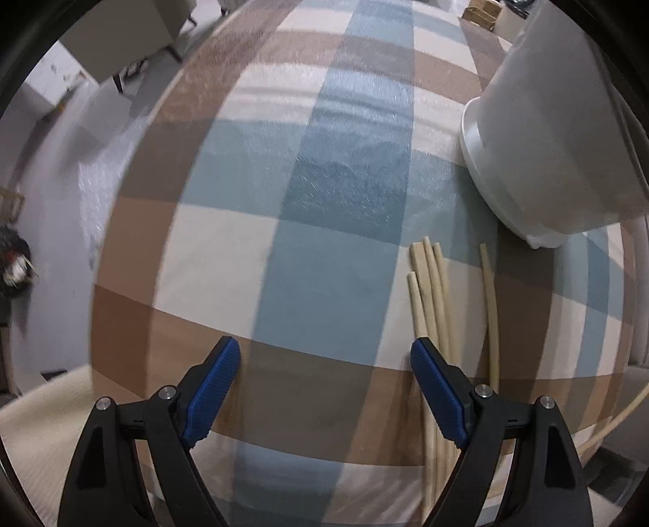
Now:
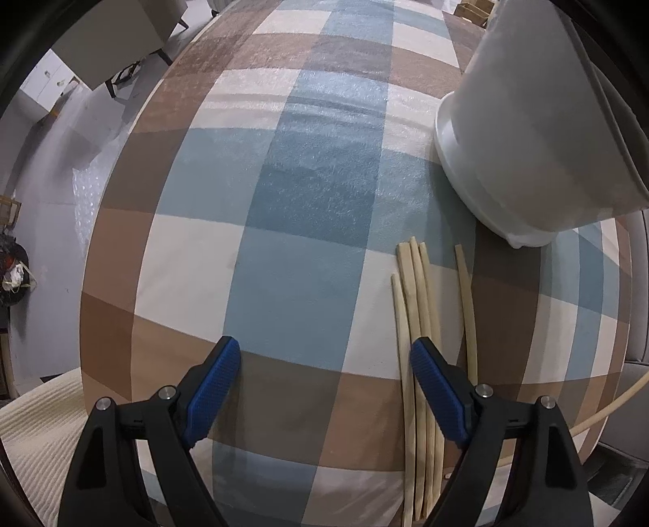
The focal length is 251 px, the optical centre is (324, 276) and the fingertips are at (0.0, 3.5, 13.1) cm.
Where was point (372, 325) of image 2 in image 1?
[403, 321]
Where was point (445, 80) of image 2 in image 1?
[465, 85]
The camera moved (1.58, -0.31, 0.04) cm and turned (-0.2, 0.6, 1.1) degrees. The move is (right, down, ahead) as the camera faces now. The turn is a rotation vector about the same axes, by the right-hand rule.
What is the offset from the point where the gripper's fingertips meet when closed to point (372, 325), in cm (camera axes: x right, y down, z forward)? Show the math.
Match in image 1: (403, 321)
Lens distortion: too large to triangulate
Depth: about 12.1 cm
Right of the camera = (x - centre x) * depth / focal length = (372 - 324) * 12.1 / 251 = 2.3 cm
Down from the camera = (y - centre y) * depth / focal length = (325 - 276) * 12.1 / 251 = 2.4 cm
From the fingertips = (right, down, depth) - fingertips = (2.3, 2.4, 12.1) - (0.0, 3.5, 13.1) = (2.3, -1.1, -1.0) cm
Would the fingertips close on that exact spot? maybe
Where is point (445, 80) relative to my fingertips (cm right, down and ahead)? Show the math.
Match in image 1: (465, 85)
Lens distortion: too large to triangulate
Depth: about 13.6 cm
Right of the camera: about 9.8 cm
Down from the camera: about -15.8 cm
From the fingertips = (right, down, depth) - fingertips = (9.8, -15.8, 13.6) - (0.0, 3.5, 13.1) = (9.8, -19.3, 0.5) cm
Would the fingertips close on that exact spot? no
